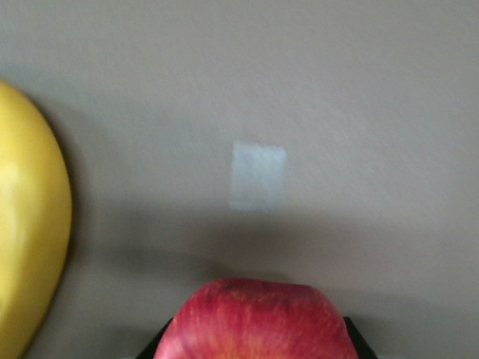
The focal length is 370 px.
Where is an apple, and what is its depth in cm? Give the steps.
Location: (254, 348)
Edges: (158, 347), (353, 347)
Apparent size = 353 - 158 = 195 px
True size ~ 5.9 cm
Distance from the camera = focal length * true size / apparent size = 370 * 5.9 / 195 = 11.2 cm
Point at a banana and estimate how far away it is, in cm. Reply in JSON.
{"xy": [23, 179], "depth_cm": 14.5}
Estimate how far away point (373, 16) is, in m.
0.172
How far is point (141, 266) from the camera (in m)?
0.172
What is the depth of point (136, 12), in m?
0.168
